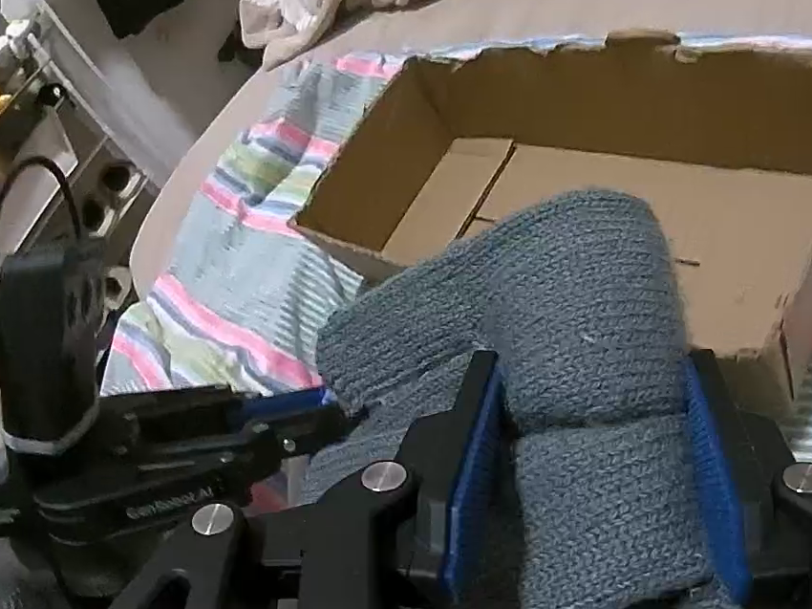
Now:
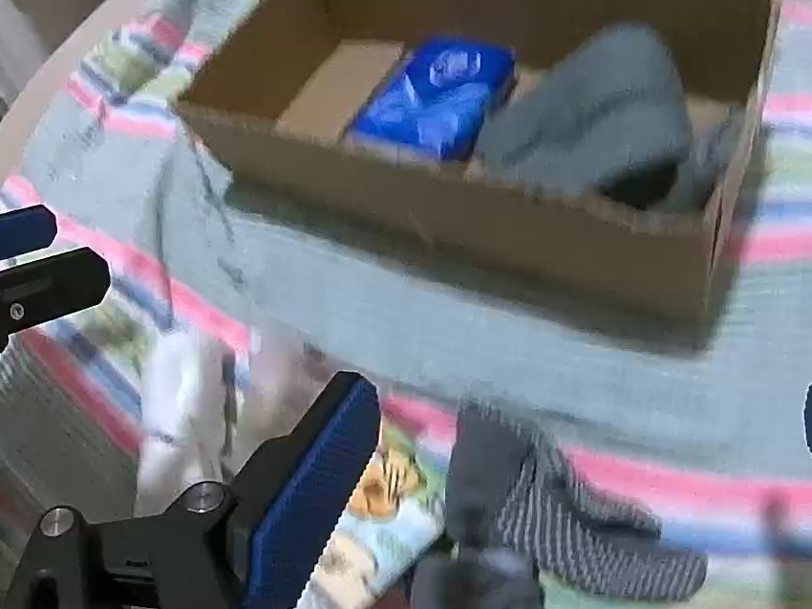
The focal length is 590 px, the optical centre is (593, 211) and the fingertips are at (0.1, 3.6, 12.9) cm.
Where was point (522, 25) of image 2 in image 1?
[617, 110]
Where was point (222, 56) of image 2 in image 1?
[336, 173]
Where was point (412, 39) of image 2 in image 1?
[517, 134]
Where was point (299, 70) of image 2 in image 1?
[415, 171]
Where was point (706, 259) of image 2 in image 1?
[780, 362]
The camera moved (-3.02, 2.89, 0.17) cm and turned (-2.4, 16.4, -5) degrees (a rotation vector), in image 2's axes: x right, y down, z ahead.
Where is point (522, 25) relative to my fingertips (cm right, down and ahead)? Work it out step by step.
Same point in image 1: (617, 110)
Lens distortion: small
Without the rotation = (617, 110) rotated by (2.4, -16.4, 5) degrees = (455, 76)
Disparity in x = 455 - 522 = -67 px
Pixels from centre = 455 - 593 = -138 px
Depth = (focal length * move right - pixels from centre * move ahead) / disparity = (590 * (-3.02) - (-138) * 0.17) / (-67) = (-1781.8 - (-23.46)) / (-67) = -1758.34 / (-67) = 26.2 cm
Right of the camera: about -3.3 cm
Down from the camera: about -8.7 cm
Offset = (right, down, depth) - fingertips = (-3.3, -8.7, 26.2) - (0.1, 3.6, 12.9) = (-3.4, -12.3, 13.3) cm
Between the fingers? no
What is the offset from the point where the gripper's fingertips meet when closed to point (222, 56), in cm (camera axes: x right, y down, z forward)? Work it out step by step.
Same point in image 1: (336, 173)
Lens distortion: too large to triangulate
Depth by eye: about 24.8 cm
Right of the camera: about -18.8 cm
Down from the camera: about -7.8 cm
Offset = (right, down, depth) - fingertips = (-18.8, -7.8, 24.8) - (0.1, 3.6, 12.9) = (-18.9, -11.4, 11.9) cm
Between the fingers? no
